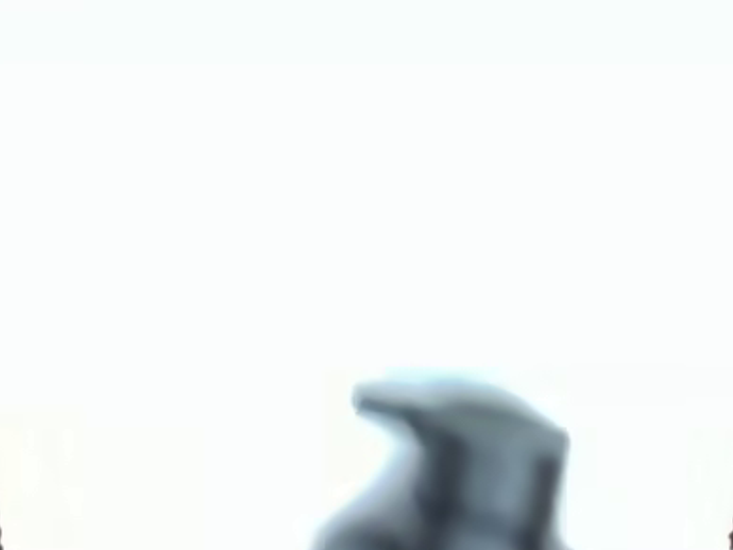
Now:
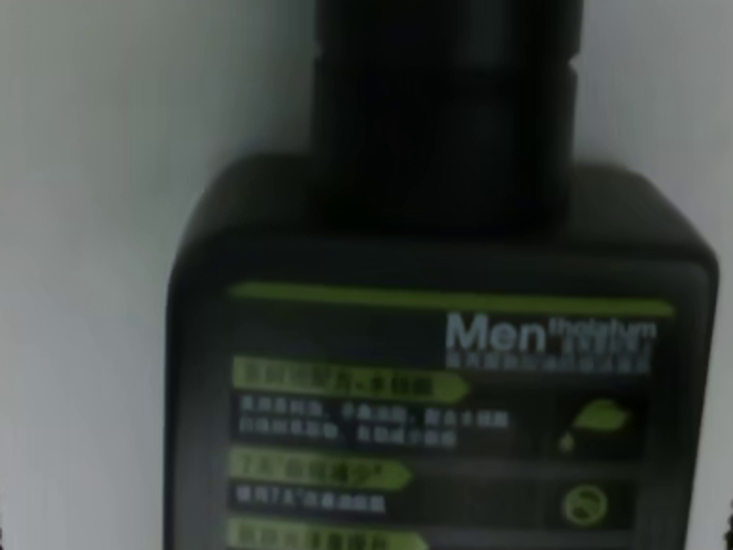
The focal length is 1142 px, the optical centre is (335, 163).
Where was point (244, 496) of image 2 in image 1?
out of view
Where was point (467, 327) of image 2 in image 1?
out of view
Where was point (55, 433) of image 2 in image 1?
out of view
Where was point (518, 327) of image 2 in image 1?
out of view
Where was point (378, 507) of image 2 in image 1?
out of view
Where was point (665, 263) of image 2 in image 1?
out of view
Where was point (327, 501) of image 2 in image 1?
out of view
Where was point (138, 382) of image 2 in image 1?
out of view
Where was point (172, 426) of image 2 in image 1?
out of view
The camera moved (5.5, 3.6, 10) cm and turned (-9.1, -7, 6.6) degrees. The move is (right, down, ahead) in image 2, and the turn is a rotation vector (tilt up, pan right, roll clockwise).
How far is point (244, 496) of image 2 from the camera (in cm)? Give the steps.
Same point in image 1: out of view, so can't triangulate
Estimated depth ≈ 13.8 cm
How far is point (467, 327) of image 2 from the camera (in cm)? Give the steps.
Same point in image 1: out of view, so can't triangulate
Estimated depth ≈ 13.2 cm
